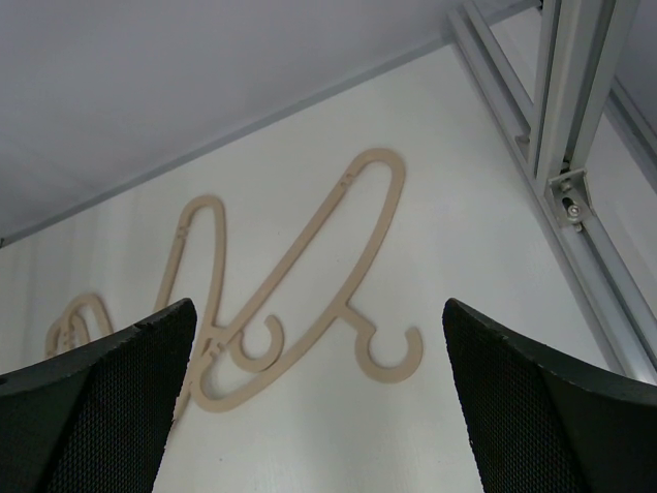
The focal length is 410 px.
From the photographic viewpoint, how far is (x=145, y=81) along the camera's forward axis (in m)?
0.593

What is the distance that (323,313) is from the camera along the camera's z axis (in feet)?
1.689

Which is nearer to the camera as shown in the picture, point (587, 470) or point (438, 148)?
point (587, 470)

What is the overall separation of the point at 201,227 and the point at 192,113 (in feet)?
0.624

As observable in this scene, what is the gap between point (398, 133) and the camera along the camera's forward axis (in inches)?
22.56

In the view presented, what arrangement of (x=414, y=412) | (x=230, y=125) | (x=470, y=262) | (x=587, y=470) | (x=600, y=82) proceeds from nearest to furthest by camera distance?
(x=587, y=470), (x=600, y=82), (x=414, y=412), (x=470, y=262), (x=230, y=125)

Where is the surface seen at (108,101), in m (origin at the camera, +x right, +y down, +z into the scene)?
(-0.335, -0.221, 0.613)

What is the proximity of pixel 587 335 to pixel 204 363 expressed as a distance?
0.459m

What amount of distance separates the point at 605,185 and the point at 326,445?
42.7 centimetres

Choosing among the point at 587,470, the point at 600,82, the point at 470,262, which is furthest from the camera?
the point at 470,262

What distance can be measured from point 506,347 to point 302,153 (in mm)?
562

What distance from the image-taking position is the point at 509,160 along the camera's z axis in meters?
0.499

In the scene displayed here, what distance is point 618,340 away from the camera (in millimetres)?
368

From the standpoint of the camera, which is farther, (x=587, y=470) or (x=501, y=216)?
(x=501, y=216)

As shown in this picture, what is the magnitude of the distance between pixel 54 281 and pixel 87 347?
78.8 centimetres

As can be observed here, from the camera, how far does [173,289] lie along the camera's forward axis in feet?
2.049

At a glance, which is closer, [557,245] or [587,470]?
[587,470]

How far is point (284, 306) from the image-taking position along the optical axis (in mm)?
542

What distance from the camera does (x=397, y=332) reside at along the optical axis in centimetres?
47.5

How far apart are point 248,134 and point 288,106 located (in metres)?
0.082

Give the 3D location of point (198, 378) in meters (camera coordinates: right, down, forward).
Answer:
(-0.175, 0.178, 0.541)

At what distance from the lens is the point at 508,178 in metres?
0.492

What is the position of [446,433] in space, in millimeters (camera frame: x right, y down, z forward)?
(124, 195, 419)
